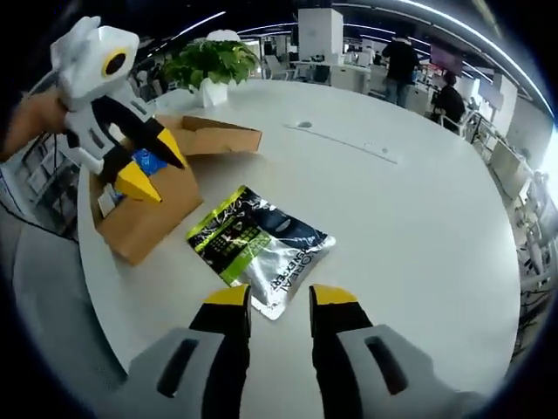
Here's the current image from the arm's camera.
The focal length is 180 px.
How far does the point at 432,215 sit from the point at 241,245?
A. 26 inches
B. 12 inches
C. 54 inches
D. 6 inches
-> B
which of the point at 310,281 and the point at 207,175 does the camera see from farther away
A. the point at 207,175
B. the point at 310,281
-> A
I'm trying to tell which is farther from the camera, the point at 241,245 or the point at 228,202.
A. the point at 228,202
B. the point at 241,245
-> A
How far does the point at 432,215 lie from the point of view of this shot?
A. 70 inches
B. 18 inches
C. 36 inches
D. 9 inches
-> D
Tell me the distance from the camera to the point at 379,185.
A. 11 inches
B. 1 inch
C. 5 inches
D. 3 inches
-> A
